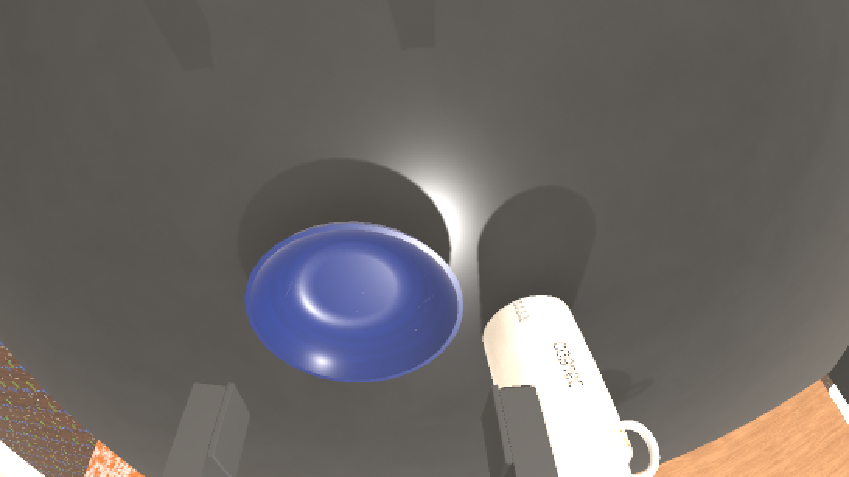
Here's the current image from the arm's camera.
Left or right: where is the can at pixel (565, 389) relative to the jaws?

right

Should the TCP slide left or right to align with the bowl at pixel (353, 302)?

left

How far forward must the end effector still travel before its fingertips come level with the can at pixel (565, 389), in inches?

~1.7 in

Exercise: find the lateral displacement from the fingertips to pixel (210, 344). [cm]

12.6 cm to the left

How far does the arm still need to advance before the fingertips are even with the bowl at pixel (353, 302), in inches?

~4.6 in

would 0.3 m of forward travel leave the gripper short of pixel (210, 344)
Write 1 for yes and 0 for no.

0

